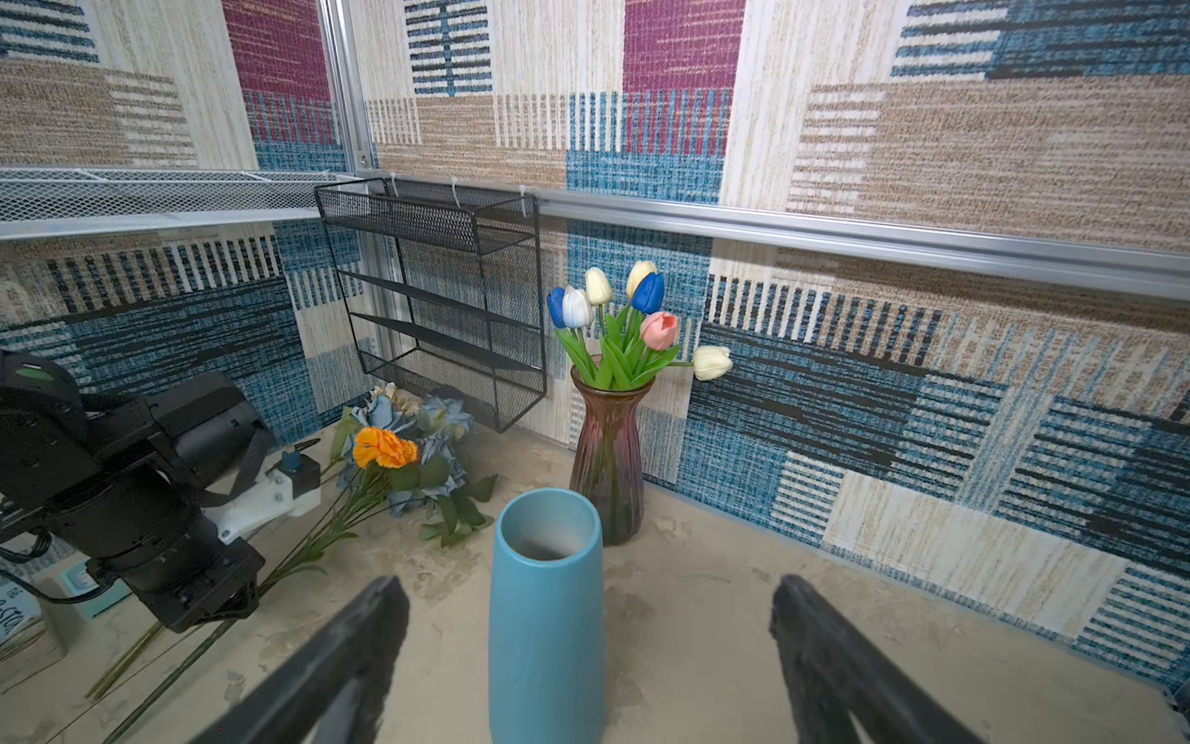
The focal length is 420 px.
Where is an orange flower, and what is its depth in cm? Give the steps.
Position in the image: (378, 445)
Endpoints: (354, 447), (417, 448)
Size in pixels = √((417 - 354)² + (448 - 447)²) = 63 px
True size ≈ 7.0 cm
Depth = focal length · true size / size in pixels = 420 · 7.0 / 63 = 46.7 cm
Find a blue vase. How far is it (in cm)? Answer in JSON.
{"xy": [547, 655], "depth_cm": 27.6}
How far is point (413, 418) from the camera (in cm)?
59.4
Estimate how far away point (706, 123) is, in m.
0.477
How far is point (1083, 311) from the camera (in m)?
0.385
